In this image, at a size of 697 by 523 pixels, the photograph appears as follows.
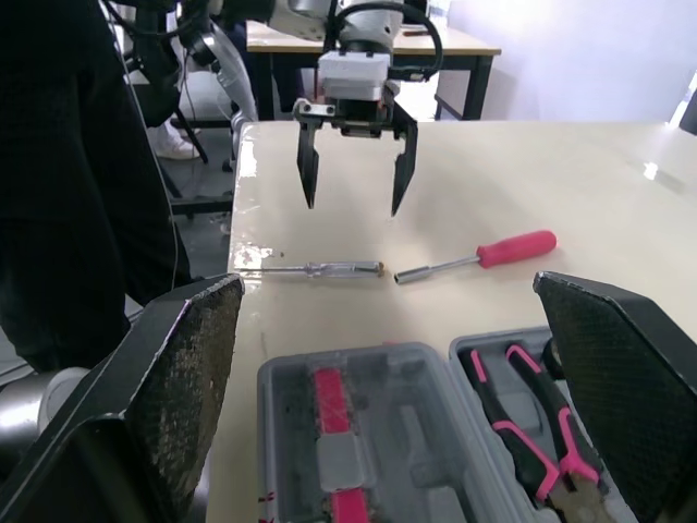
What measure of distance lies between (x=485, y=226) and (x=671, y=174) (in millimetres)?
370

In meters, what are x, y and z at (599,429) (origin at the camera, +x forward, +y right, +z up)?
(0.077, 0.046, -0.031)

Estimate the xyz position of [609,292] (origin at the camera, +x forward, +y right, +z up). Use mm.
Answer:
(77, 48, -6)

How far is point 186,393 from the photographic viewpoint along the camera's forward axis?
68 millimetres

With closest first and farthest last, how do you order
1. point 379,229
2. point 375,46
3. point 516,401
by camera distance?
point 516,401, point 375,46, point 379,229

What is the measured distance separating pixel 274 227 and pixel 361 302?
144 millimetres

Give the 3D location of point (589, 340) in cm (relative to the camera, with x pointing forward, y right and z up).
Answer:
(7.9, 4.5, -1.5)

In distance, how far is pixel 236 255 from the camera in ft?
1.334

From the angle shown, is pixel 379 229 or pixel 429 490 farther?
pixel 379 229

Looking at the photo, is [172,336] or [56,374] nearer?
[172,336]

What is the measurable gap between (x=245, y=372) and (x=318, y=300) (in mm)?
89

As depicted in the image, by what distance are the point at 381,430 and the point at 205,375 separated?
0.639 ft

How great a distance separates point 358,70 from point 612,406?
29.4 cm

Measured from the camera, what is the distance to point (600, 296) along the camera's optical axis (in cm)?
7.6

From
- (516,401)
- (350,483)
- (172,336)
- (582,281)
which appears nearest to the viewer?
(172,336)

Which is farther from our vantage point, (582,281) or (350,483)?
(350,483)

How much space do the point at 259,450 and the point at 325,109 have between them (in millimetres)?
259

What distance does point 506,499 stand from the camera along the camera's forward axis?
0.211m

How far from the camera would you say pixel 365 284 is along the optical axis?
37.3cm

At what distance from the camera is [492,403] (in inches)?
9.97

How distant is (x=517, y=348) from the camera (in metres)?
0.278

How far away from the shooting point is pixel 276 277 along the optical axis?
0.380 meters

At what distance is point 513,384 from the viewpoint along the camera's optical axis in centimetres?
27.0
